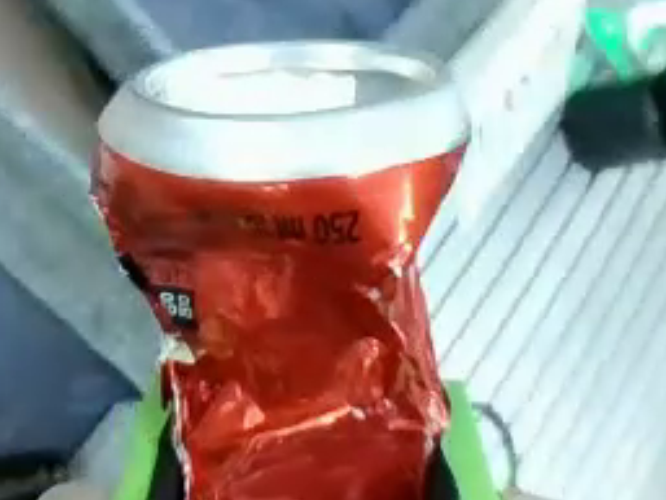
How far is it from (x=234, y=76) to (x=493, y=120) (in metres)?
0.352

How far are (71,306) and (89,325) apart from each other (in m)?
0.012

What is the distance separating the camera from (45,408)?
417mm

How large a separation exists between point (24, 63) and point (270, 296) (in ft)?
1.106

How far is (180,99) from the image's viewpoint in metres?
0.123

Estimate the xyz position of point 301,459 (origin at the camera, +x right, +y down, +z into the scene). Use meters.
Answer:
(-0.004, 0.030, 0.134)

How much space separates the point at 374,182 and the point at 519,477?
67.9 cm

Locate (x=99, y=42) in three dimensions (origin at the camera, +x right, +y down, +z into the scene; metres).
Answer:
(-0.100, -0.089, 0.389)

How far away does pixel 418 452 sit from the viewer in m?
0.135

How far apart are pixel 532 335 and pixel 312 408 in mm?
658

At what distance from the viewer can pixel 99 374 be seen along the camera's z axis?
431 mm

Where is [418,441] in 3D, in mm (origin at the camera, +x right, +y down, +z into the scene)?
(13, 28, 135)

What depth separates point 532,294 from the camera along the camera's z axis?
0.769 meters

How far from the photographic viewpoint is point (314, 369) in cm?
13.2

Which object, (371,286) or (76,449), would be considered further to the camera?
(76,449)

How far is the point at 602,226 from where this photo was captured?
817mm

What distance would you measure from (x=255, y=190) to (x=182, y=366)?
0.032 m

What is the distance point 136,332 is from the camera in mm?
423

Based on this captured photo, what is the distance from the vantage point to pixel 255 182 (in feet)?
0.384
